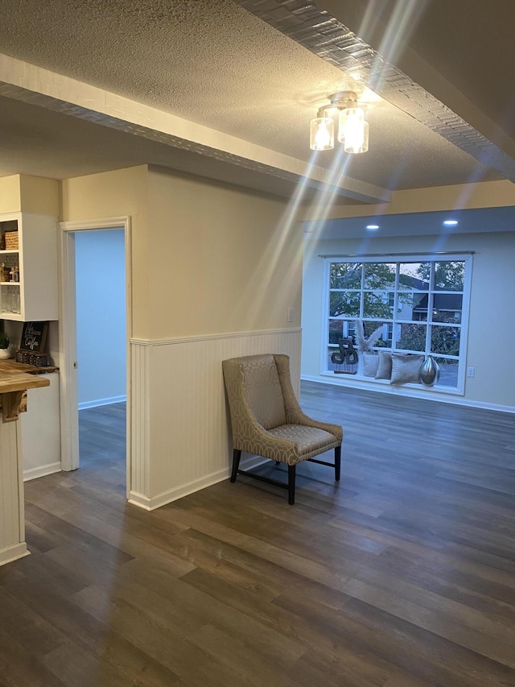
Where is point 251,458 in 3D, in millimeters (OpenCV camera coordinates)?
(-50, 952, 4387)

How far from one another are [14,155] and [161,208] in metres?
0.89

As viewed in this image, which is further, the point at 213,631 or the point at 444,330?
the point at 444,330

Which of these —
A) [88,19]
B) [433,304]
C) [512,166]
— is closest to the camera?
[88,19]

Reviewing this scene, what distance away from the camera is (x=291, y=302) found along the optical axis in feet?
15.5

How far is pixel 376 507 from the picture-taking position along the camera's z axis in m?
3.64

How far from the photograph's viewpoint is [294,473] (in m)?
3.60

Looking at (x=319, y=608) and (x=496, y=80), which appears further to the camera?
(x=319, y=608)

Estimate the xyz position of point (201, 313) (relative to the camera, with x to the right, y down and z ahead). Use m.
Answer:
(-0.40, -0.21, 3.79)

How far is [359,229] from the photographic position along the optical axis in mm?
6359

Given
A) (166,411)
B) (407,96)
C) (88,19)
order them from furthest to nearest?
1. (166,411)
2. (407,96)
3. (88,19)

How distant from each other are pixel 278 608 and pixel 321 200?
3.22 m

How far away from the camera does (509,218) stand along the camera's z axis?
4.96 meters

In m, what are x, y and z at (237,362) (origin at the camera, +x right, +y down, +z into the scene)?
(-0.15, 0.14, 3.94)

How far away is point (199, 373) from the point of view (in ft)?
12.5

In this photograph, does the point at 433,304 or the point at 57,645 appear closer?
the point at 57,645

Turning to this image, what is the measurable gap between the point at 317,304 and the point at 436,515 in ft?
17.0

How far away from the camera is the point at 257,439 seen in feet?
12.3

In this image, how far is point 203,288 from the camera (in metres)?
3.78

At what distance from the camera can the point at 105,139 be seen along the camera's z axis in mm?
2711

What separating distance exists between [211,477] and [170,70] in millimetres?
2846

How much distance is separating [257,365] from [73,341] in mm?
1435

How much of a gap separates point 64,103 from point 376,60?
123cm
